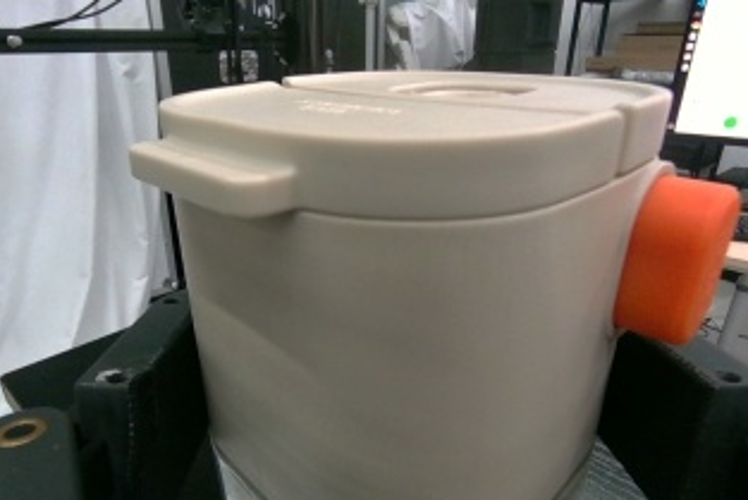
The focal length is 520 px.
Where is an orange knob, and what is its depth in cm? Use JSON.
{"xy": [675, 257], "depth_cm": 6.3}
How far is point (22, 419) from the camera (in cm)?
6.8
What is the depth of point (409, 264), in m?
0.052
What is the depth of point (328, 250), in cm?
5.4
